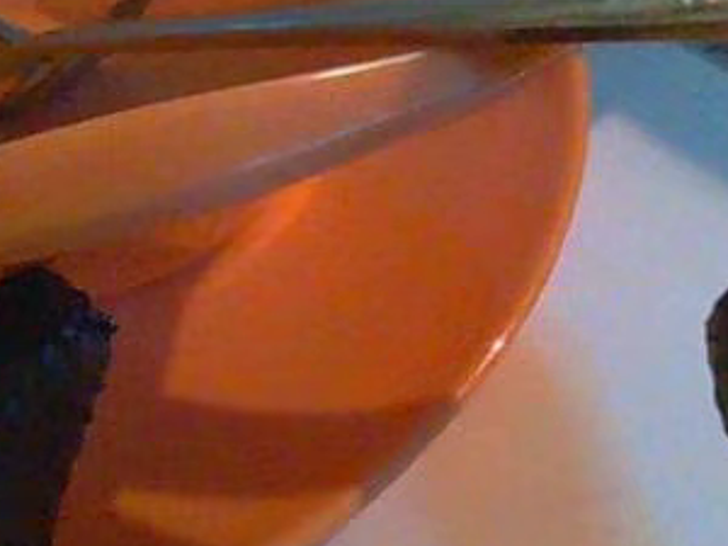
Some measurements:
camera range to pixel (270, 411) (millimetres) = 127
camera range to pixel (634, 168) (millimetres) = 185
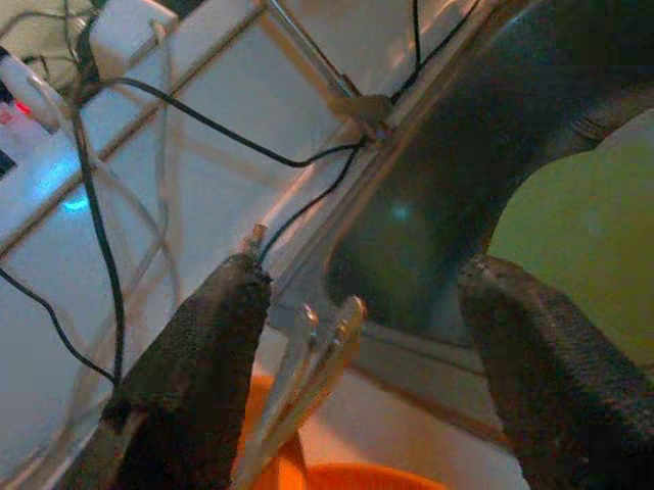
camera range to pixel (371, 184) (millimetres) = 437
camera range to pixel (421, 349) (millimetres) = 219
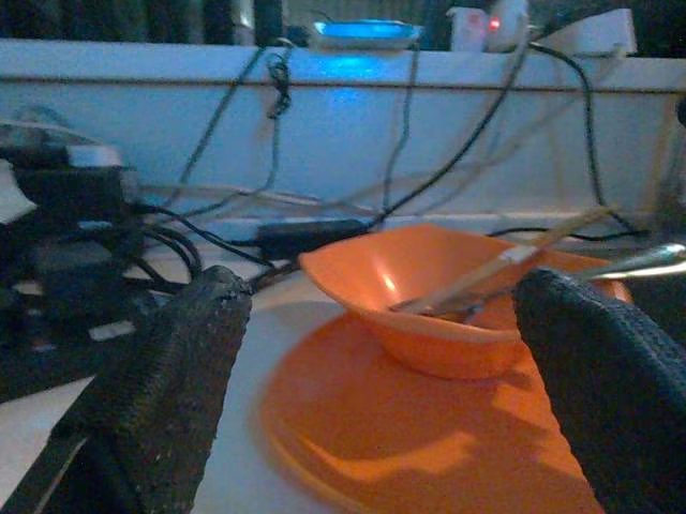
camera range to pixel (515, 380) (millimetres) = 271
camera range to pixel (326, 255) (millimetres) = 310
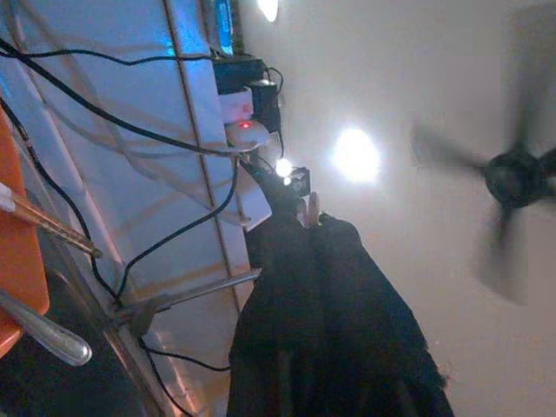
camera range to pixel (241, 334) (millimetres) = 63
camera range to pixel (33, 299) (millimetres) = 191
